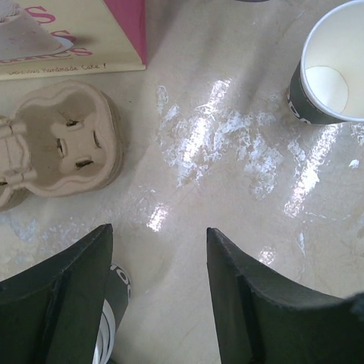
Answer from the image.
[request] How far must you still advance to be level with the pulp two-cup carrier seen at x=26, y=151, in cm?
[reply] 13.6
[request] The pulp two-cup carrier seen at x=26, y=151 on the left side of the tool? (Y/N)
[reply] Y
